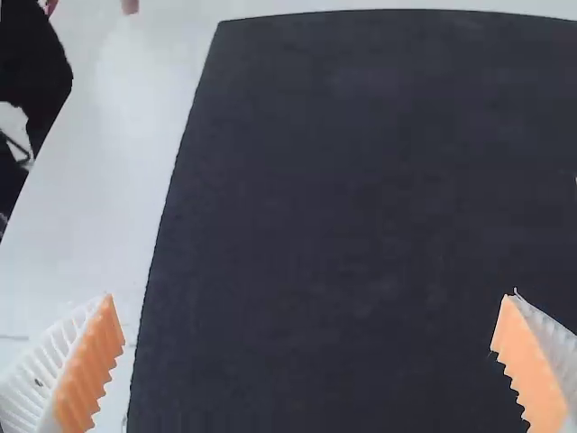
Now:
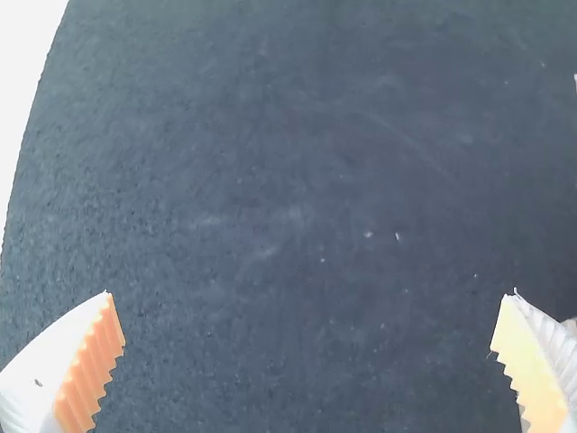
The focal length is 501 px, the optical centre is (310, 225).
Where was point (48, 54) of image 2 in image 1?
[177, 153]
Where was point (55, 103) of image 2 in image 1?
[190, 195]
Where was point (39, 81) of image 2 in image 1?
[172, 175]
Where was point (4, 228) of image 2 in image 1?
[147, 288]
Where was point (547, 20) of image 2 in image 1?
out of view
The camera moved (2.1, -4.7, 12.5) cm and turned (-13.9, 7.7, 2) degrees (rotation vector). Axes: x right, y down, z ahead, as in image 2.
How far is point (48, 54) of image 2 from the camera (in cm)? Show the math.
Same point in image 1: (177, 153)
Lens distortion: too large to triangulate
Estimated depth ≈ 42.2 cm
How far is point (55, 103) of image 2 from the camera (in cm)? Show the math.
Same point in image 1: (190, 195)
Lens distortion: too large to triangulate
Estimated depth ≈ 39.1 cm
